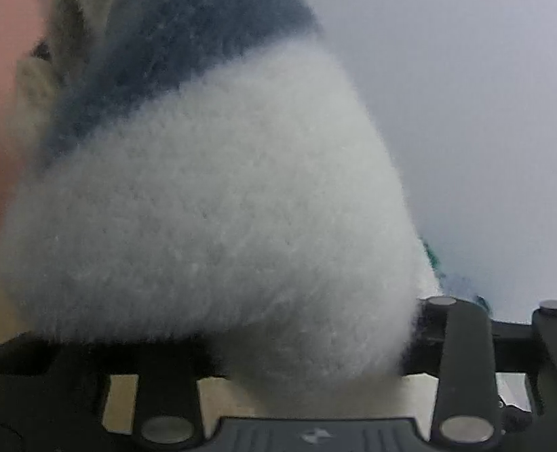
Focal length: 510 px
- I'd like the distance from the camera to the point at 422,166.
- 1410 millimetres
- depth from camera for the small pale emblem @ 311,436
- 63 millimetres
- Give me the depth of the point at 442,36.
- 1193 millimetres
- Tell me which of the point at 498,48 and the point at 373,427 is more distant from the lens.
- the point at 498,48
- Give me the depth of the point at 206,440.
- 63 millimetres
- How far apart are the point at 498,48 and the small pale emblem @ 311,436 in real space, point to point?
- 1370 millimetres
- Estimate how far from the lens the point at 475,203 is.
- 1470 millimetres
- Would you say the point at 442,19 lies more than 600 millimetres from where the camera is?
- yes
